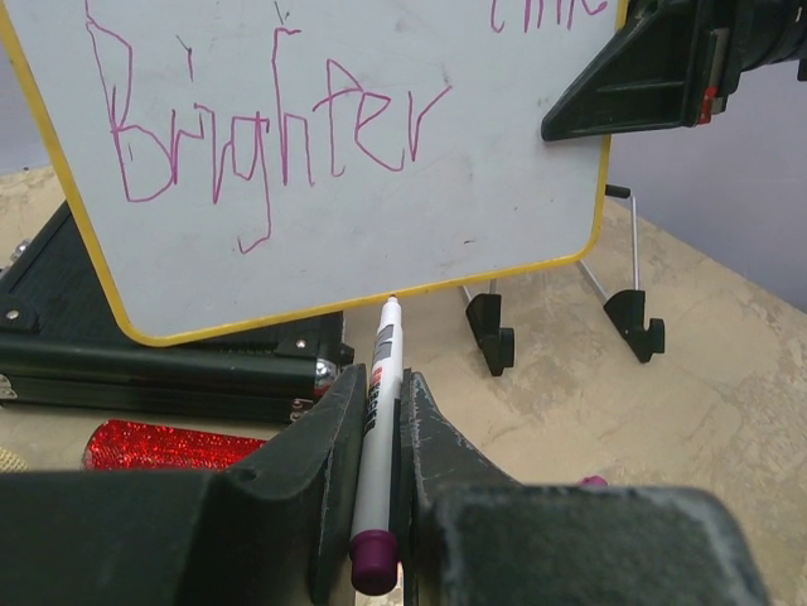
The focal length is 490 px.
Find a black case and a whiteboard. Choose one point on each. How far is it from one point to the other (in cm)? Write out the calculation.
Black case: at (66, 352), depth ≈ 26.2 cm
Whiteboard: at (267, 160), depth ≈ 25.0 cm
Offset in the image plane ≈ 15.0 cm
Depth offset = 26.2 - 25.0 = 1.2 cm
Total distance = √(offset in the image plane² + depth offset²) = √(15.0² + 1.2²) = 15.0 cm
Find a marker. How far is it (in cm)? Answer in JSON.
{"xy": [373, 546], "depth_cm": 9.0}
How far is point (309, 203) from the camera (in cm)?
26.6
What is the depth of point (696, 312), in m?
0.516
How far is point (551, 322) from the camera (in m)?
0.453
